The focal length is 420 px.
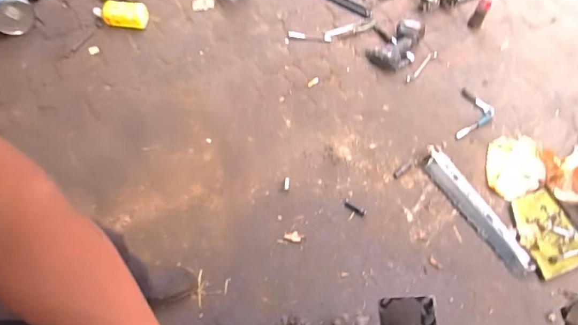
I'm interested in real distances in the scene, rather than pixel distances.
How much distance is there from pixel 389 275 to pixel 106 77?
4.348ft

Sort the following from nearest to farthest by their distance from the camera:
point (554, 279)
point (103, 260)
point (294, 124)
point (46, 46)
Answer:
point (103, 260), point (554, 279), point (294, 124), point (46, 46)

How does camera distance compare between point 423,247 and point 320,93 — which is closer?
point 423,247

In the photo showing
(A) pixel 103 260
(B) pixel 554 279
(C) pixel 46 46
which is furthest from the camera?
(C) pixel 46 46

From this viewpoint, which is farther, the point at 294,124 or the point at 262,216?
the point at 294,124

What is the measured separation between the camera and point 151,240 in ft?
4.49

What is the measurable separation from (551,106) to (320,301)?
3.674ft

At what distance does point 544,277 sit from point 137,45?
172.0 cm

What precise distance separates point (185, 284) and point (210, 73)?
85.8cm

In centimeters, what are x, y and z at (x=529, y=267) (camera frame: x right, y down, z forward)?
(72.1, 31.6, 124.3)

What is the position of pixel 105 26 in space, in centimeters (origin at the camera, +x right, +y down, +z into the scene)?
(-79.1, -58.3, 183.5)

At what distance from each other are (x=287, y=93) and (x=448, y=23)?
0.77m

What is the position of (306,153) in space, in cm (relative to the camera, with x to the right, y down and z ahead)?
(6.5, -3.1, 151.6)

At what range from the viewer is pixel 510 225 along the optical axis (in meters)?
1.34

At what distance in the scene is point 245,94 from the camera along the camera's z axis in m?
1.69

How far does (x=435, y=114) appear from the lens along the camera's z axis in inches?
61.77

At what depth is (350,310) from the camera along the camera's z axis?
1.24 metres

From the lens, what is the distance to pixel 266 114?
1.62 metres

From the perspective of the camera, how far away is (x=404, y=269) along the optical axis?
1287 mm

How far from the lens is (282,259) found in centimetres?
130.9

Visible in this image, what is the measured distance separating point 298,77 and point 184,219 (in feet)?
2.37

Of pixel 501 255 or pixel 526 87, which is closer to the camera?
pixel 501 255

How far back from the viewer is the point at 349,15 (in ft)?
6.05
